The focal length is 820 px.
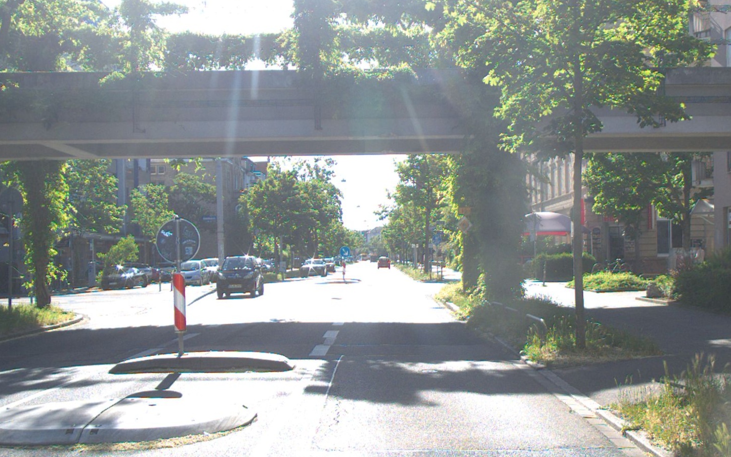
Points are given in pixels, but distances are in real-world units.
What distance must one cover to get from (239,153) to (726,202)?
18.1 meters

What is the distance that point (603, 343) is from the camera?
37.7ft

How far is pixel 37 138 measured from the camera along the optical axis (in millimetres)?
22712

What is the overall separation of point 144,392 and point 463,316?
11.8 metres

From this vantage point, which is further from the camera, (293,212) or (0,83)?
(293,212)

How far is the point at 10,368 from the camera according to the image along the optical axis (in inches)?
502

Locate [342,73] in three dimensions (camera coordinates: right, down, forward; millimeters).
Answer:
(-588, -3885, 21633)

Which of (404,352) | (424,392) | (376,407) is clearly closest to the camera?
(376,407)

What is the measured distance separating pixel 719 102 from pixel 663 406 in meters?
17.4

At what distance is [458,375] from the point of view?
1055 cm

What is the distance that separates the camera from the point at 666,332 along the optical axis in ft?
45.1

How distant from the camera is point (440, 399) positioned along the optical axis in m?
8.86

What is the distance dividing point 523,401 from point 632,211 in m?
38.0

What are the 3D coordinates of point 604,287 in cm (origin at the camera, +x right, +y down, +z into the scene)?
(799, 186, 2684)

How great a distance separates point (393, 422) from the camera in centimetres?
753

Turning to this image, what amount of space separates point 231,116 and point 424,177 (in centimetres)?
3047

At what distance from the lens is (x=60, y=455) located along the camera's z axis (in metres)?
6.55

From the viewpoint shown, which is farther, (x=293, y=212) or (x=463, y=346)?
(x=293, y=212)

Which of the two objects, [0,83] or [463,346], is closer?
[463,346]

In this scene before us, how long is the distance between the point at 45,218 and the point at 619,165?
22578 millimetres

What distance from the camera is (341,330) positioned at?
17089 mm

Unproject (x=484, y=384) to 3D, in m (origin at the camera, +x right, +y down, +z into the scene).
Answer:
(1.45, 1.80, 9.78)

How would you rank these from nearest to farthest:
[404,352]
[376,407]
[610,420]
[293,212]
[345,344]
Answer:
1. [610,420]
2. [376,407]
3. [404,352]
4. [345,344]
5. [293,212]
